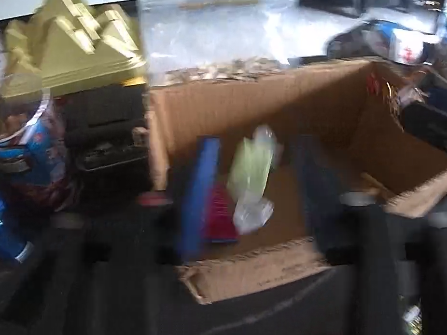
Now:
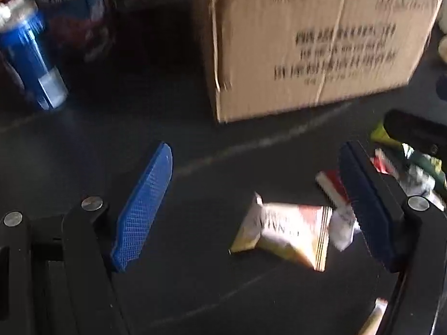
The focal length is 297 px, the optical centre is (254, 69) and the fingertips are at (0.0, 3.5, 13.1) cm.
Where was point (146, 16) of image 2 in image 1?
[112, 172]
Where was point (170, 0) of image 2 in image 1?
[134, 158]
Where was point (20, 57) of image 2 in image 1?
out of view
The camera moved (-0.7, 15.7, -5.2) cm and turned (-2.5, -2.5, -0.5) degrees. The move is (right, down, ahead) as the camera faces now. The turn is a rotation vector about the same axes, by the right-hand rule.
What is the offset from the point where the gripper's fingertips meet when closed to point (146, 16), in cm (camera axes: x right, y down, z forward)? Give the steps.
In image 1: (112, 172)
Lens distortion: too large to triangulate
Depth by eye ≈ 33.6 cm
Right of the camera ≈ -13.0 cm
Down from the camera ≈ -6.3 cm
Offset = (right, down, depth) − fingertips = (-13.0, -6.3, 33.6) − (0.0, 3.5, 13.1) = (-13.0, -9.8, 20.5) cm
Between the fingers? no
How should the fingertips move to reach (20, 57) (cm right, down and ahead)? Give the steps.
In image 1: out of view, so can't triangulate
Depth by eye ≈ 21.3 cm
Right of the camera ≈ -21.8 cm
Down from the camera ≈ -1.1 cm
Offset = (right, down, depth) − fingertips = (-21.8, -1.1, 21.3) − (0.0, 3.5, 13.1) = (-21.8, -4.6, 8.2) cm
Between the fingers? no
